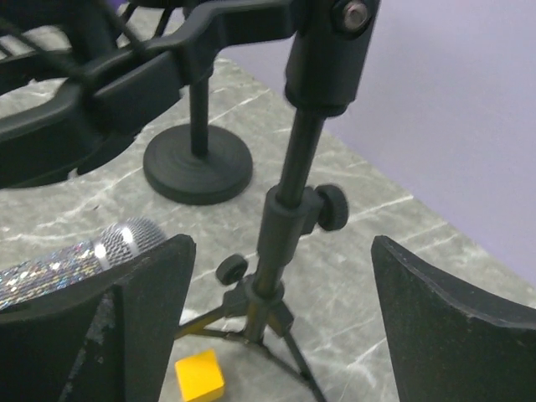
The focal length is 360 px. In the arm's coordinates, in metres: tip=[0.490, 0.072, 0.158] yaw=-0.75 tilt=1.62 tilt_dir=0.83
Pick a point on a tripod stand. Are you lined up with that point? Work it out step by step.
Tripod stand: pixel (326, 60)
Spot straight below the gripper: (280, 244)
Gap right in the image ≈ -0.001 m
Gap up in the image ≈ 0.006 m
Image right, in the arm's axes = (cos(yaw), sin(yaw)) = (cos(-0.75), sin(-0.75)) = (0.732, -0.682)
Image up, in the arm's axes = (-sin(yaw), cos(yaw)) = (0.682, 0.732)
Move = gap right · image right + gap up · image up = -0.001 · (0.732, -0.682) + 0.006 · (0.682, 0.732) = (0.003, 0.005) m
Target = tip + move = (0.490, 0.072) + (0.003, 0.005) = (0.493, 0.077) m
Length of the move = √(0.003² + 0.005²) = 0.006 m
Lined up (within 0.02 m)? 0.006 < 0.02, so yes
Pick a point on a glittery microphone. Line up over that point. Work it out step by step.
Glittery microphone: pixel (43, 275)
Spot straight below the gripper: (280, 244)
Gap right in the image ≈ -0.138 m
Gap up in the image ≈ 0.034 m, ignoring height (the point only appears below the landing spot because of the viewpoint)
Image right, in the arm's axes = (cos(yaw), sin(yaw)) = (cos(-0.75), sin(-0.75)) = (0.732, -0.682)
Image up, in the arm's axes = (-sin(yaw), cos(yaw)) = (0.682, 0.732)
Move = gap right · image right + gap up · image up = -0.138 · (0.732, -0.682) + 0.034 · (0.682, 0.732) = (-0.078, 0.119) m
Target = tip + move = (0.490, 0.072) + (-0.078, 0.119) = (0.412, 0.191) m
Length of the move = √((-0.078)² + 0.119²) = 0.142 m
Already lined up (within 0.02 m)? 0.142 ≥ 0.02, so no
